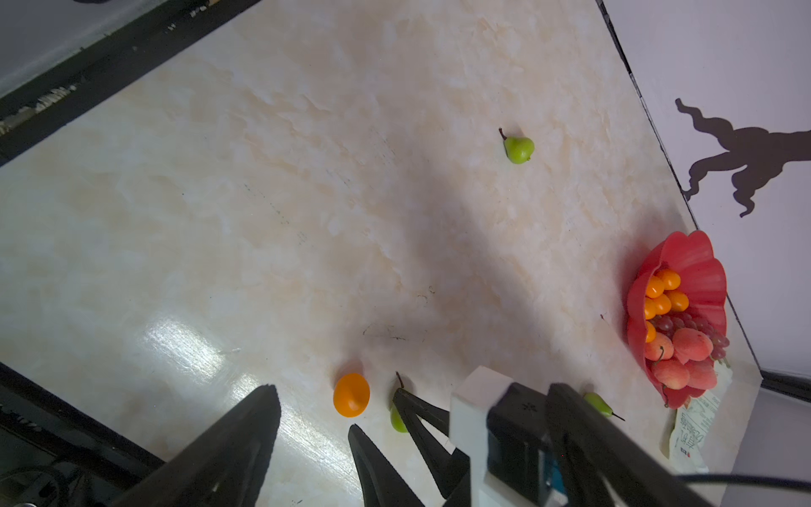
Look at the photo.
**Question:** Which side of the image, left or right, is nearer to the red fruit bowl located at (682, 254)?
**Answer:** right

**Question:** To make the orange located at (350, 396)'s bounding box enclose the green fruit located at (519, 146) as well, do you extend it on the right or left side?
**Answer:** right

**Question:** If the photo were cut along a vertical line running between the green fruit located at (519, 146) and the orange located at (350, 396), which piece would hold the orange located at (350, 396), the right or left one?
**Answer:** left

